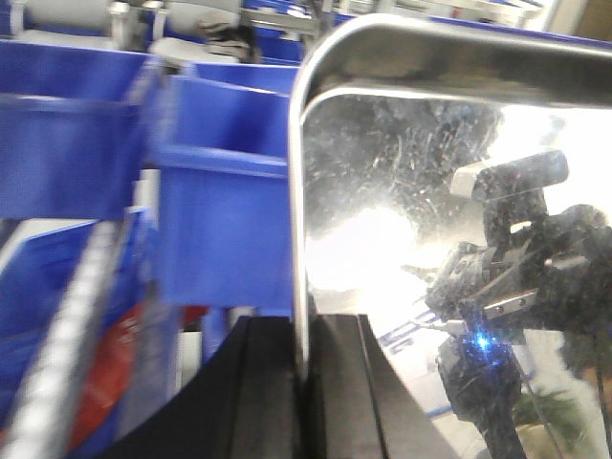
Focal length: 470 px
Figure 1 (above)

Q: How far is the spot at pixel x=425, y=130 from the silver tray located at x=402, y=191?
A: 2.5 centimeters
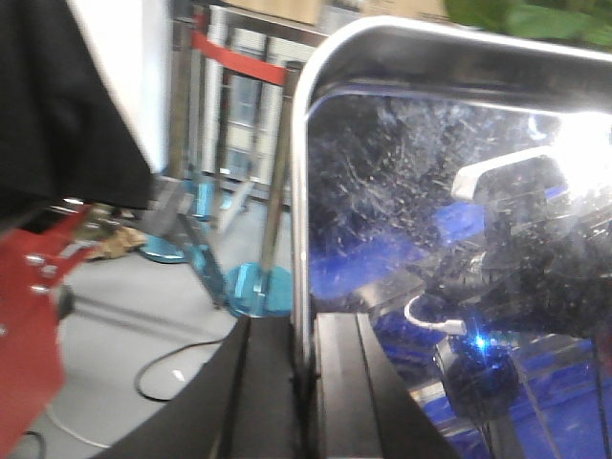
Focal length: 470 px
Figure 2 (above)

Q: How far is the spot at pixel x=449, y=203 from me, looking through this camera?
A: 19.7 centimeters
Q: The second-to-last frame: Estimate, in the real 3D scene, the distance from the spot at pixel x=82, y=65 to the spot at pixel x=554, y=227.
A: 88.0 centimeters
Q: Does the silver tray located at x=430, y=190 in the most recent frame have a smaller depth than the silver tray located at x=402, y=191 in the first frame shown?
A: No
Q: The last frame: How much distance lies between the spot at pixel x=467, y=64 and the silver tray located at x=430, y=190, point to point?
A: 5.1 centimeters
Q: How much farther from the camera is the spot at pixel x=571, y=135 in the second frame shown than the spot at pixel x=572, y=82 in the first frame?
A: 2.9 centimeters
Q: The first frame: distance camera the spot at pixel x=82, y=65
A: 87.0 centimeters
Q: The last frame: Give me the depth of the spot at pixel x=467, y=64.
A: 18.6 centimeters
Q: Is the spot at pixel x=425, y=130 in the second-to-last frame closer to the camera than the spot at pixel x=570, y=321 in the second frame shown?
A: Yes
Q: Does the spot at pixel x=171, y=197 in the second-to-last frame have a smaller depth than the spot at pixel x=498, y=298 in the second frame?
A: No
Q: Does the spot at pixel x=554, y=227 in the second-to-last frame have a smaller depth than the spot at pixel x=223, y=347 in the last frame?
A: No
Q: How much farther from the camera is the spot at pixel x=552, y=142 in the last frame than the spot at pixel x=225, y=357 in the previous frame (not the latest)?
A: 11.8 centimeters
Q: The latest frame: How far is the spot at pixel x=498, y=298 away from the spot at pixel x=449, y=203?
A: 4.4 centimeters
